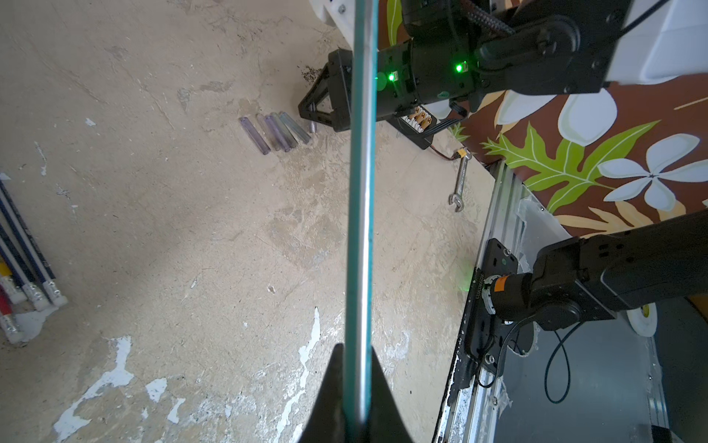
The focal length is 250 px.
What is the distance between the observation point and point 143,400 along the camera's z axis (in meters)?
0.194

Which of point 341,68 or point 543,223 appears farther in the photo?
point 543,223

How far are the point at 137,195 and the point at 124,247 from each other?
0.046 meters

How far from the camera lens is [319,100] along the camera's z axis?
0.306 metres

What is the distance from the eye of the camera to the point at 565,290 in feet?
0.919

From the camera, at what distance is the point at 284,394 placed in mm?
238

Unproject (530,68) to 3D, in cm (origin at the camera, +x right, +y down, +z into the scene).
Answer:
(12.0, -9.5, 16.7)

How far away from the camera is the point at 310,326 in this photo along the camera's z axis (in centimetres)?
26.8

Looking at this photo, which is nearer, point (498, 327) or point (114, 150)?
point (114, 150)

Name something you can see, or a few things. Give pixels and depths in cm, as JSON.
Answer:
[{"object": "teal pencil", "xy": [361, 192], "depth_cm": 6.1}]

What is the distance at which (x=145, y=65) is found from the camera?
0.272 metres

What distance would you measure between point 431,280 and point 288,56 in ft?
1.232

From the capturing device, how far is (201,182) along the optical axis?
261 mm

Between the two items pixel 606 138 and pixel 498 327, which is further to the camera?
pixel 606 138

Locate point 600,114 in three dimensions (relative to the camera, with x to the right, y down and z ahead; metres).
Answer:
(0.420, -0.165, 0.419)

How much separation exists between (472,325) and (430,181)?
22.0cm

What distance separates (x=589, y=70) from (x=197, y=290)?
0.339 m

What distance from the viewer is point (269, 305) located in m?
0.255
